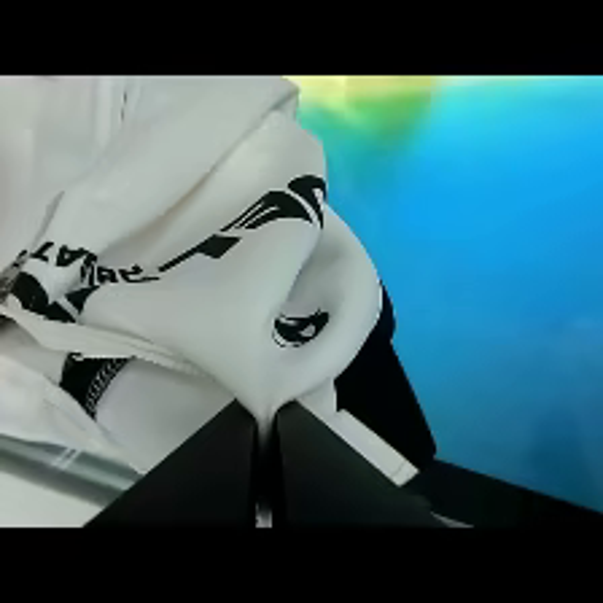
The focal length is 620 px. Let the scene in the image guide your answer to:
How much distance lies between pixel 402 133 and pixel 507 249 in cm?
9.6

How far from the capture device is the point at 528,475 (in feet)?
1.342

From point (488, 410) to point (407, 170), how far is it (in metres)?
0.163

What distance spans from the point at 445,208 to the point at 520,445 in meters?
0.162

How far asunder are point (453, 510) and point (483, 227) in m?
0.195

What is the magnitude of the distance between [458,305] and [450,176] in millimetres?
81

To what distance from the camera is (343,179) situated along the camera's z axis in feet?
1.277

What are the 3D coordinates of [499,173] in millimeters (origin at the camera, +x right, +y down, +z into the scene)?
(143, -97, 373)

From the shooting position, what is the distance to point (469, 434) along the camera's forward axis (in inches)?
16.15

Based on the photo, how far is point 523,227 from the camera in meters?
0.376

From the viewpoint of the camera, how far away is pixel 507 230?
37.9 centimetres

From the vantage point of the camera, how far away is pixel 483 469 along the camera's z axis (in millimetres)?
416

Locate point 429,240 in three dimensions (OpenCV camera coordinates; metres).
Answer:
(0.105, -0.059, 0.389)

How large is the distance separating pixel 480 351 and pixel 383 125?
0.155 metres

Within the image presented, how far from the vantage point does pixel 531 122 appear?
1.190 ft

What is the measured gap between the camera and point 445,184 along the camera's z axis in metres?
0.380

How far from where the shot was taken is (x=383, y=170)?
1.261 ft

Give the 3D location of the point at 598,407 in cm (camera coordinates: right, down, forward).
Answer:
(21.0, 4.6, 38.7)
